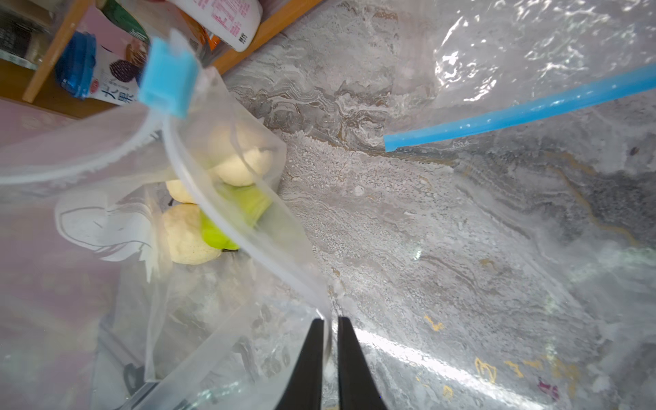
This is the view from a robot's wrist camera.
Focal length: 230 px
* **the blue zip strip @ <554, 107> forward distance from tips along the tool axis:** 4 inches
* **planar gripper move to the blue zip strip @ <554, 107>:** right: 6 inches / up: 3 inches
